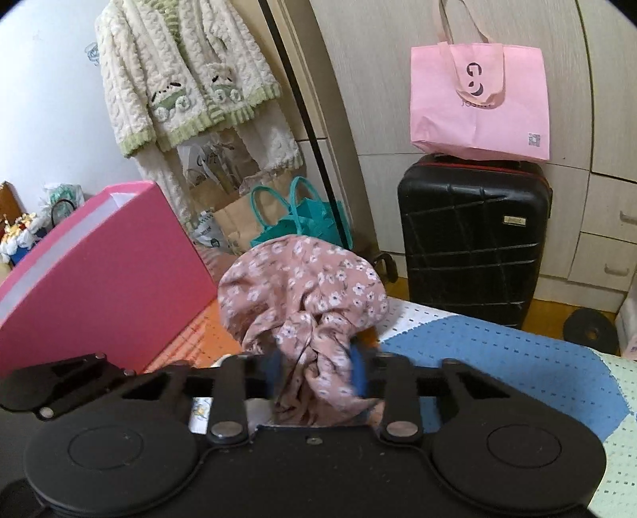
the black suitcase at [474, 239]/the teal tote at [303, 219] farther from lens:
The teal tote.
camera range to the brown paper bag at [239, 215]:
101 cm.
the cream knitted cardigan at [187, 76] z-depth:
69 cm.
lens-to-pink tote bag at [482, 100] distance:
46 cm.
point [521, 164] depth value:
51 cm.
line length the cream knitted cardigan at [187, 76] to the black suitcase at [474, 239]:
90 cm.
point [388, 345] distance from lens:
16 cm.
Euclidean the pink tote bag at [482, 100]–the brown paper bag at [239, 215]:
83 cm.
